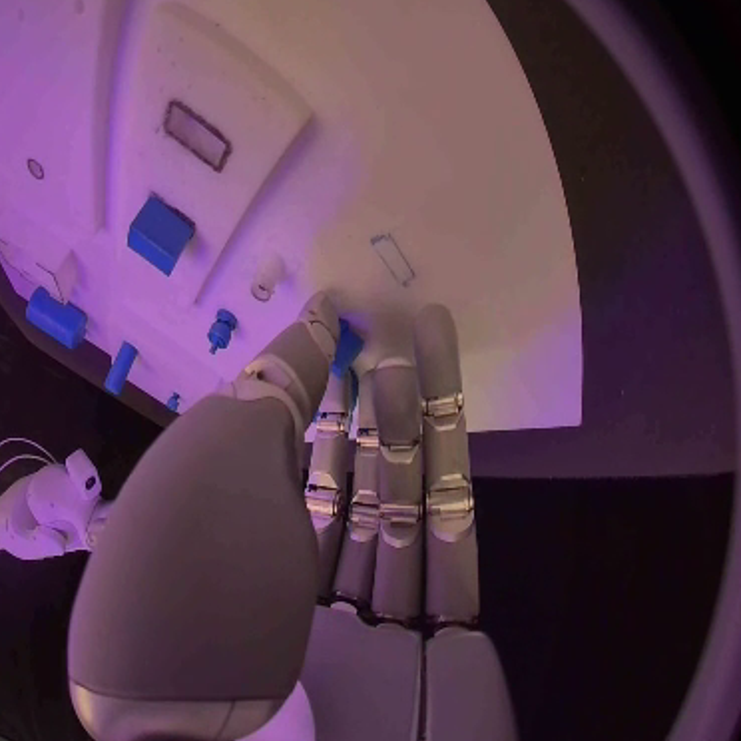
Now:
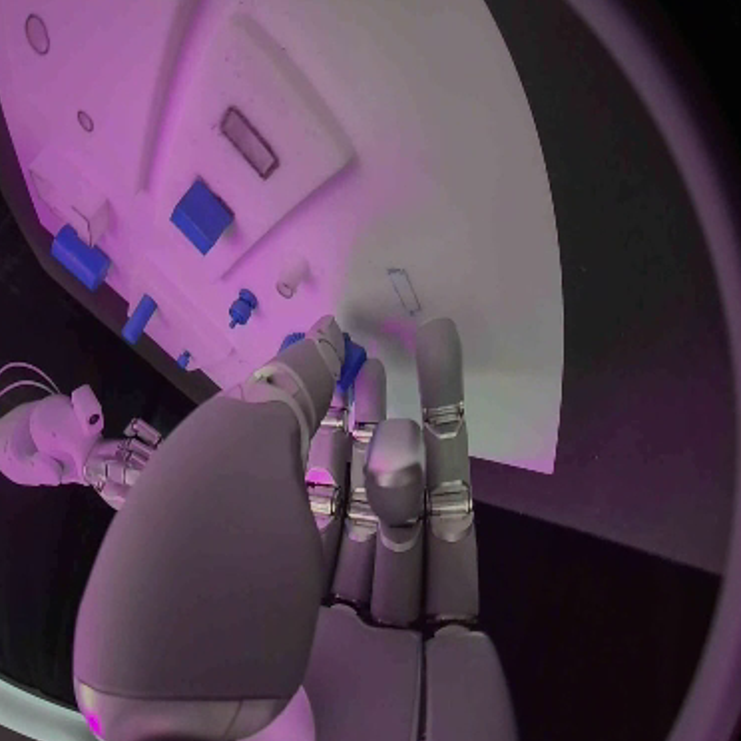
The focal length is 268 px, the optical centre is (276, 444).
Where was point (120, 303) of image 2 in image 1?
[103, 358]
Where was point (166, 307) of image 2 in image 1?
[147, 351]
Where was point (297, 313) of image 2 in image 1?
[279, 315]
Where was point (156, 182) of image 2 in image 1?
[113, 216]
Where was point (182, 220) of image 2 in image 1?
[140, 242]
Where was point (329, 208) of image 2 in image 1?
[295, 186]
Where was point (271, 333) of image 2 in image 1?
[255, 346]
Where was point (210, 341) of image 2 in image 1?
[196, 377]
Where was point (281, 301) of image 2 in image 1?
[259, 307]
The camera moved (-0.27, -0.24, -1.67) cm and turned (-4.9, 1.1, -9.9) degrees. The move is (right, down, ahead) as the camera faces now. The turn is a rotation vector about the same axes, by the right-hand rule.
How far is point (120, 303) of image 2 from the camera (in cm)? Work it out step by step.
In image 1: (103, 358)
Lens distortion: too large to triangulate
Depth by eye ≈ 37.1 cm
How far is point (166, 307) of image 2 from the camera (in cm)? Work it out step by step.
In image 1: (147, 351)
Lens distortion: too large to triangulate
Depth by eye ≈ 22.0 cm
